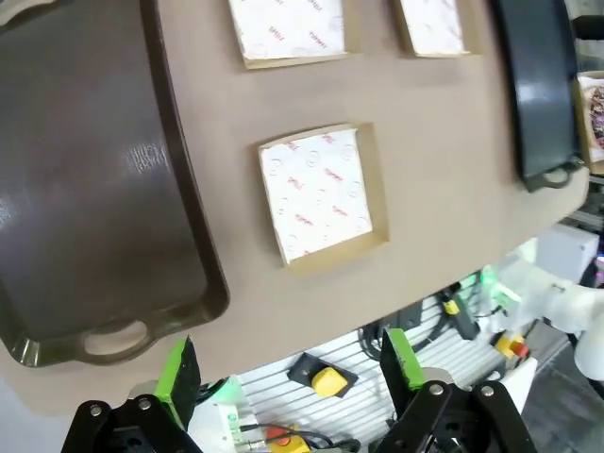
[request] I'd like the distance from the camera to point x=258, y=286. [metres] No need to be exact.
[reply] I'd estimate 0.39 metres.
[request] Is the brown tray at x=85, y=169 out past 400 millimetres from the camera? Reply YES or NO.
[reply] NO
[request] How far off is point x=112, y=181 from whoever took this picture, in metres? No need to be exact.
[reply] Somewhere near 0.30 metres.
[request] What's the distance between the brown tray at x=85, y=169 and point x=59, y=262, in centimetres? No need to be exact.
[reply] The distance is about 10 centimetres.
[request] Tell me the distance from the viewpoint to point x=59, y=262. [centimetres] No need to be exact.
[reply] Looks like 30 centimetres.
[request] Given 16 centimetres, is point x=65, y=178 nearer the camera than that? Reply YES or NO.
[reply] NO
